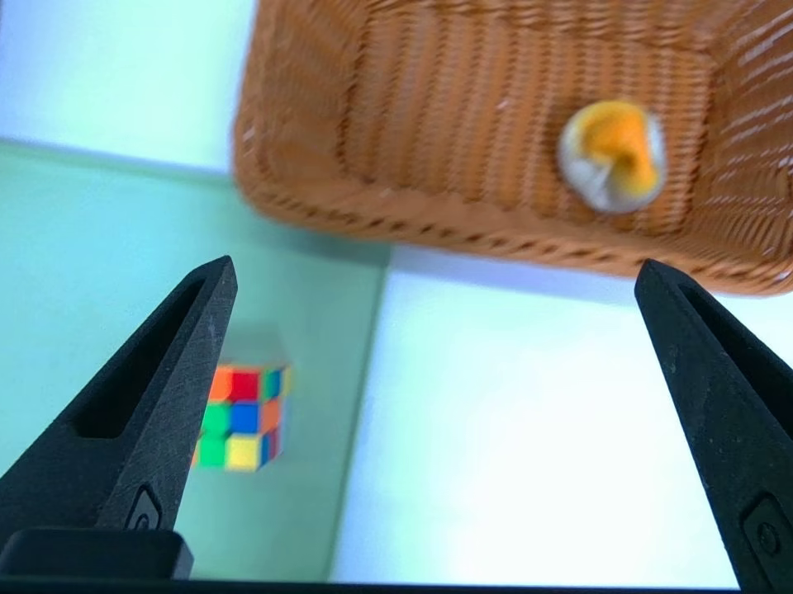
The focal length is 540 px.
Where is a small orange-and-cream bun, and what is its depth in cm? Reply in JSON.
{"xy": [614, 154], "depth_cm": 31.7}
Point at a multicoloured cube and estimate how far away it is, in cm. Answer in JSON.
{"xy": [244, 417], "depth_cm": 29.6}
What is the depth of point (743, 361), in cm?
9.1
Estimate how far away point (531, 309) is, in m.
0.34
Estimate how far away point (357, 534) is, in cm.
34.3
